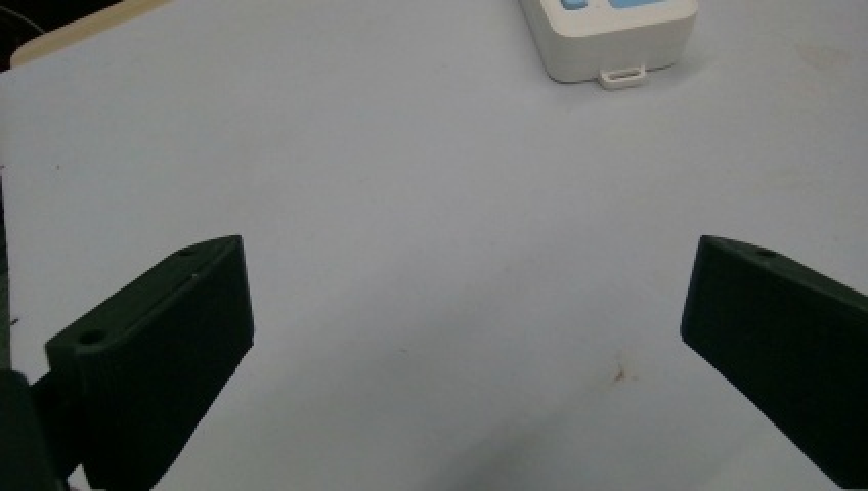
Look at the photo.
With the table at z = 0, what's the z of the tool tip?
6.6 centimeters

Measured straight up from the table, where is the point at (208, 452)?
0.0 centimeters

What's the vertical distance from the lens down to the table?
16.2 centimeters

